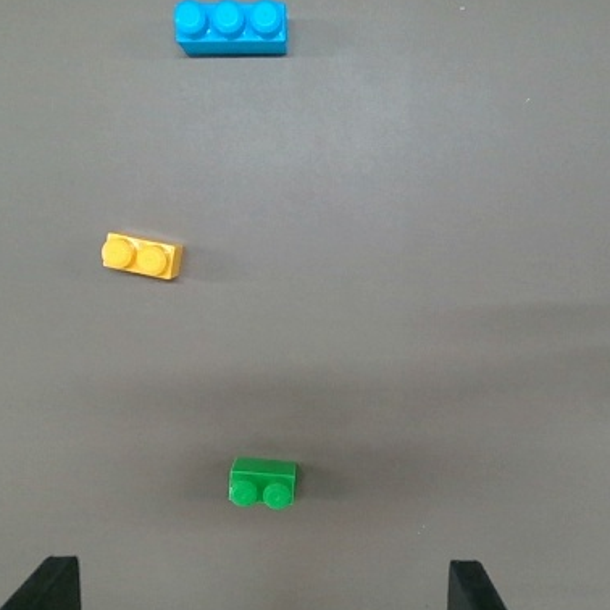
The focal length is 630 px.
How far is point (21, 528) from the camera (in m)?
0.654
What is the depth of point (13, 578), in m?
0.663
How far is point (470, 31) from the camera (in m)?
0.567
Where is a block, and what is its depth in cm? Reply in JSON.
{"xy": [228, 28], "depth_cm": 52.4}
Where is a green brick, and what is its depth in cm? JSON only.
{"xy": [257, 480], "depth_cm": 59.7}
